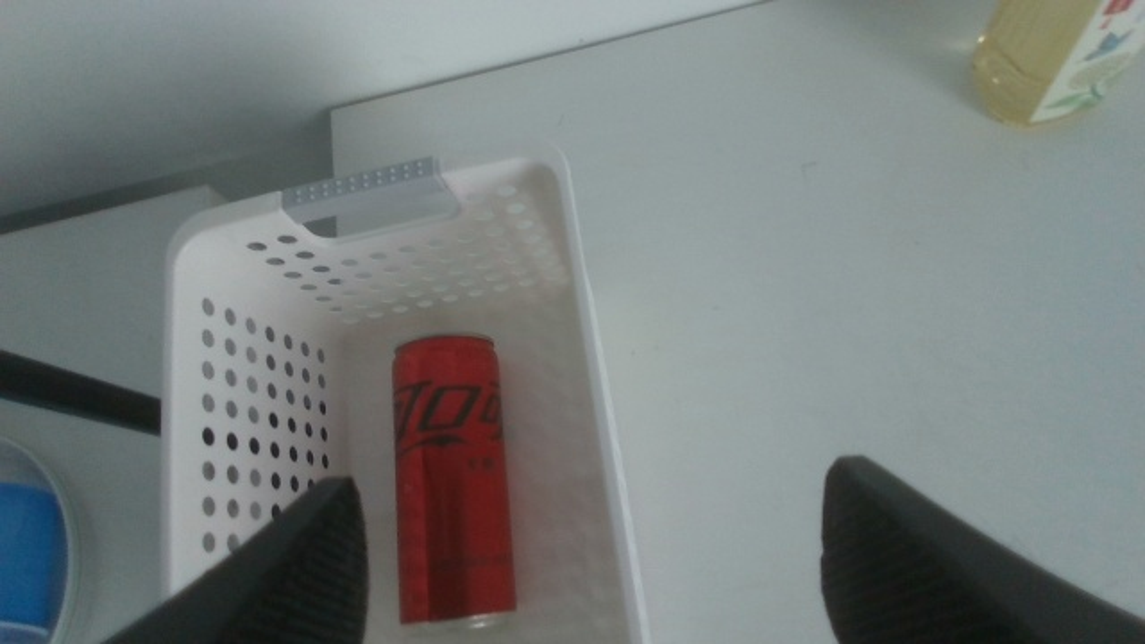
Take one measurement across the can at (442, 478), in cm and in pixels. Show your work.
Actual span ≈ 5.5 cm
Opposite edges: (397, 480), (506, 476)
Span in the image = √((506 − 397)² + (480 − 476)²) = 109 px
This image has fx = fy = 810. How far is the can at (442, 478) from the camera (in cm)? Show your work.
Distance from the camera = focal length × actual span / span in the image = 810 × 5.5 / 109 = 40.9 cm
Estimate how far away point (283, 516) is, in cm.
10.3
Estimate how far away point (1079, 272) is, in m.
0.42
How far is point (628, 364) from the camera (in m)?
0.45
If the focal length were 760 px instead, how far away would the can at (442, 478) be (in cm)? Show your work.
Distance from the camera = focal length × actual span / span in the image = 760 × 5.5 / 109 = 38.3 cm
